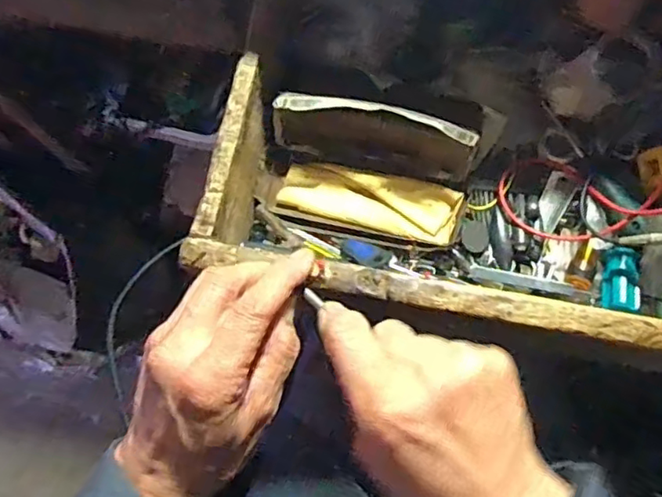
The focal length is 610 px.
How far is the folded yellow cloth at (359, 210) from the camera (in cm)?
48.8
